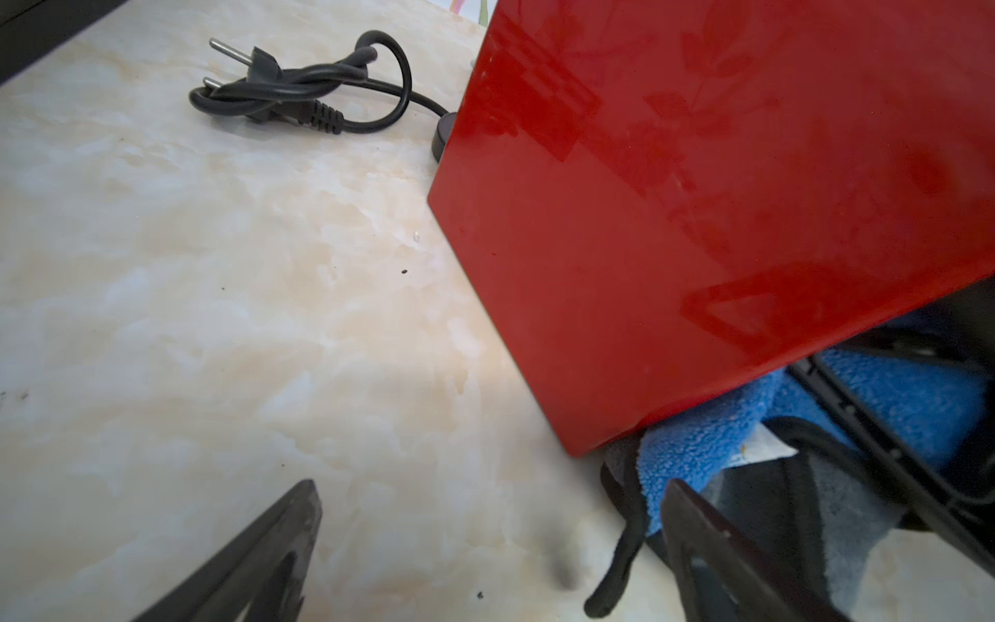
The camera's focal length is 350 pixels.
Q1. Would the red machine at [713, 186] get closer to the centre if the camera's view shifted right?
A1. yes

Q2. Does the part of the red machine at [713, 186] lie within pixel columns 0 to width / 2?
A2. no

